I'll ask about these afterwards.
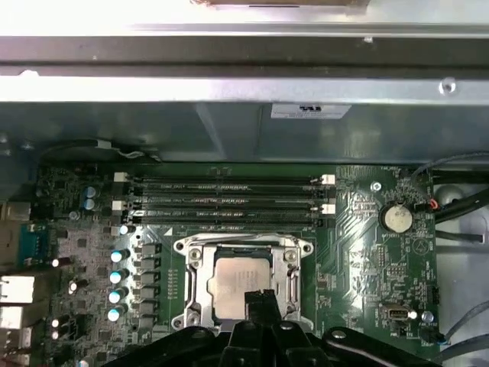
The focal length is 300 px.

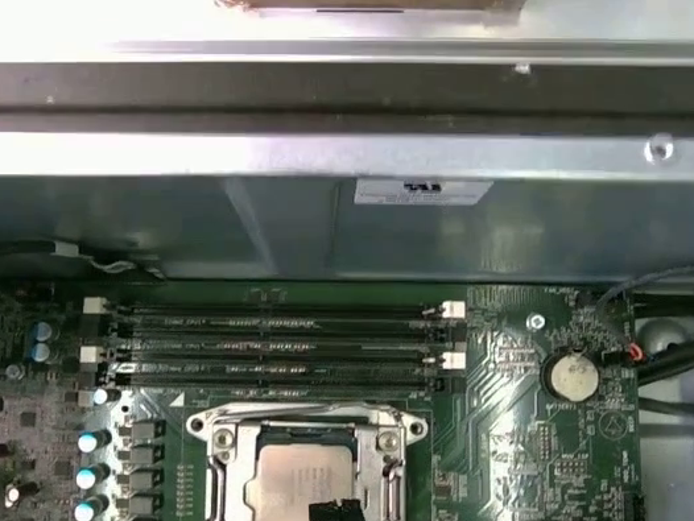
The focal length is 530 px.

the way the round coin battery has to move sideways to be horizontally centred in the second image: left.
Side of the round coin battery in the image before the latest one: right.
